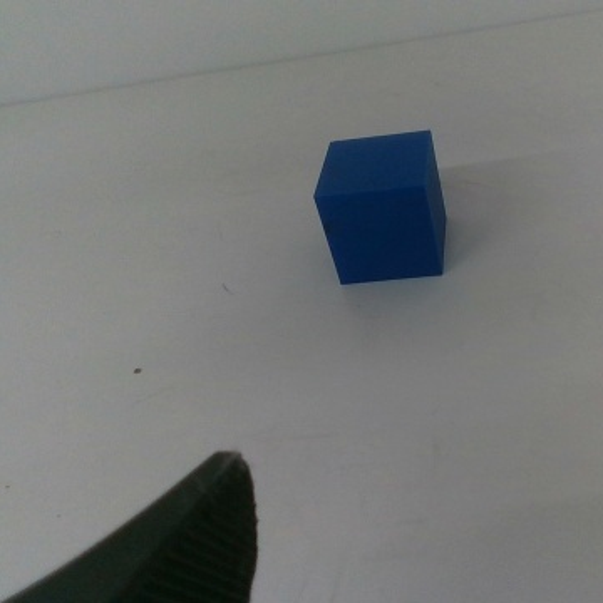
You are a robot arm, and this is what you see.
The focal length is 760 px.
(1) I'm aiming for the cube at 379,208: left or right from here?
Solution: left
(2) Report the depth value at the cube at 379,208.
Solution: 335 millimetres
